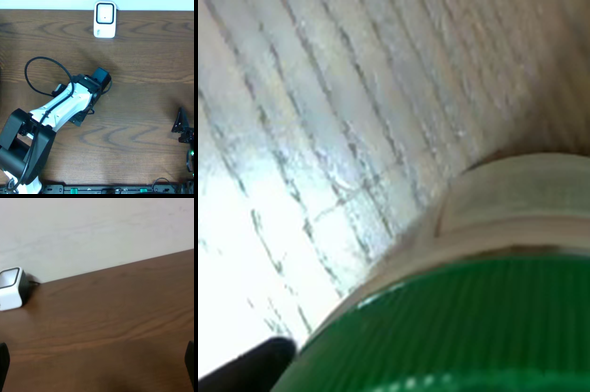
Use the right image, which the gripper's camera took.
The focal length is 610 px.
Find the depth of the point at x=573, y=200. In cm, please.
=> 9.0
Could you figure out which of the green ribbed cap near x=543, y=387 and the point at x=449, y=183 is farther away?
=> point at x=449, y=183
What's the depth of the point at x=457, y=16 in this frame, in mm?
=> 116
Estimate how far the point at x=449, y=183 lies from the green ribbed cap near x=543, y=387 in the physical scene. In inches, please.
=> 2.9
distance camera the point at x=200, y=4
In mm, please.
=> 129
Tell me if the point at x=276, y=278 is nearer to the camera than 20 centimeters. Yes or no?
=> Yes.
